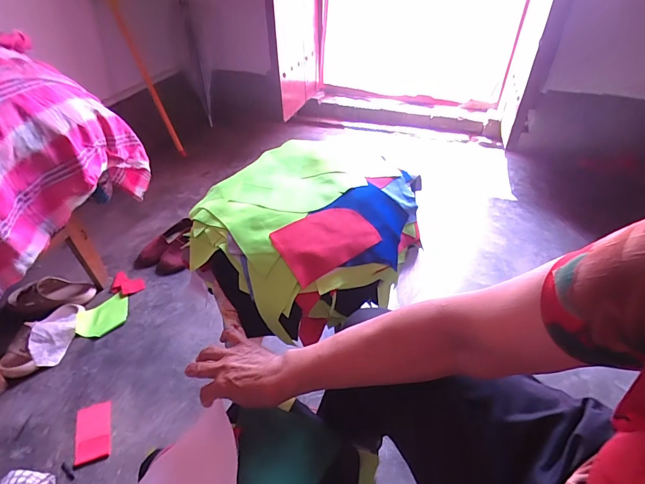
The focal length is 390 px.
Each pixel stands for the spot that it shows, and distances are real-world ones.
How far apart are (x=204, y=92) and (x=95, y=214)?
0.914 metres

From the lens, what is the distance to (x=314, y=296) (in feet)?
1.771

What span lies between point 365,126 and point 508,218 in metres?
0.979

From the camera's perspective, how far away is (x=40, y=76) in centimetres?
82.3

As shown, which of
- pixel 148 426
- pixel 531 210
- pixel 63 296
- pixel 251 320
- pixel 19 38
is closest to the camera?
pixel 251 320

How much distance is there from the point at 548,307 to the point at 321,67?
2.293 meters

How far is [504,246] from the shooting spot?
49.91 inches

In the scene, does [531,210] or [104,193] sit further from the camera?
[531,210]

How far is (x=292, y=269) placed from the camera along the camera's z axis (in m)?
0.531

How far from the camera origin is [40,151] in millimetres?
760

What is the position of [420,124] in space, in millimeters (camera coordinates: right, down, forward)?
(491, -587, 1956)

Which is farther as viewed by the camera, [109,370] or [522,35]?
[522,35]

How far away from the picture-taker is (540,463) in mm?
375

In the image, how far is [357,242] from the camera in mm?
573

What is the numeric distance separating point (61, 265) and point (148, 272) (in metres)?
0.314

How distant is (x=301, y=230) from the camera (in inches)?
22.00

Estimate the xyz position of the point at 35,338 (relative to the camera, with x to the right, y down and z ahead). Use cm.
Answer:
(-68.9, 23.2, 93.5)

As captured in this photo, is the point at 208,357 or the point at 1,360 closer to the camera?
the point at 208,357

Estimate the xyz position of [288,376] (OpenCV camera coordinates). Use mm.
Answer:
(-40, 156, 452)

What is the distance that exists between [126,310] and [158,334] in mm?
138

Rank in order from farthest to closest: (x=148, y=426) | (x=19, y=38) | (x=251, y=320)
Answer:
(x=19, y=38) → (x=148, y=426) → (x=251, y=320)

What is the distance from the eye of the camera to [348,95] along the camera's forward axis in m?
2.208

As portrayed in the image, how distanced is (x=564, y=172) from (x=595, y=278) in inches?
60.94
